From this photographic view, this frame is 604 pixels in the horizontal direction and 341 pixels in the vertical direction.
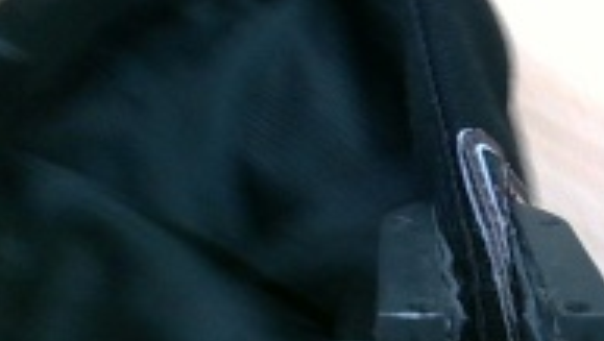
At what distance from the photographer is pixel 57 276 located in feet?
0.680

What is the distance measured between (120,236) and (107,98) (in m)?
0.054

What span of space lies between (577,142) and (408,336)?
0.537 ft

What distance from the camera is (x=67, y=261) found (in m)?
0.209

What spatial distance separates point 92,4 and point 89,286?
0.090 m

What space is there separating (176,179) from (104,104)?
42 millimetres

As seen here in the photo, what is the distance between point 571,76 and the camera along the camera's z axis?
0.235 metres

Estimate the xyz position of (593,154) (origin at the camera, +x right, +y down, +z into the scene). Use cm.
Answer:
(9.5, -0.5, 21.1)

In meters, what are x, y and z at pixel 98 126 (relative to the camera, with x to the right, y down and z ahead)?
(-0.064, -0.014, 0.234)

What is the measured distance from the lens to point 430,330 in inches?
2.95

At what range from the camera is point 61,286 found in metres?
0.205

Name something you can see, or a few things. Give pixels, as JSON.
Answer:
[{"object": "cap", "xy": [217, 201]}]

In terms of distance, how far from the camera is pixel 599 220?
195 mm

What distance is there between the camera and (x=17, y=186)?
22.6 centimetres

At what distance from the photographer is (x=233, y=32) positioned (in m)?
0.230
